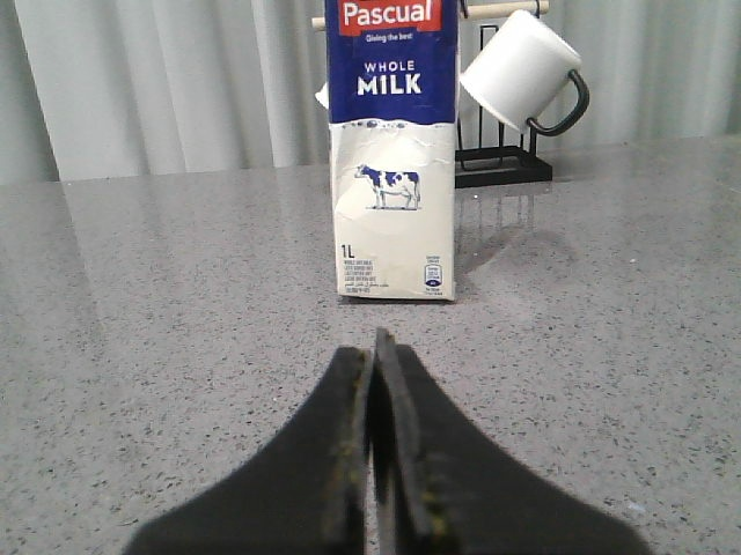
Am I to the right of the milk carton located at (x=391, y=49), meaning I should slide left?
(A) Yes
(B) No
B
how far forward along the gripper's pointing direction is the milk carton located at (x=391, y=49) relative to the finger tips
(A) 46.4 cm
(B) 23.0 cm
B
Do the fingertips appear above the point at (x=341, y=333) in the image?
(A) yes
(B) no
B
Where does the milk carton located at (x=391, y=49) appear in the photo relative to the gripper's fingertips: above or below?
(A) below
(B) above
B
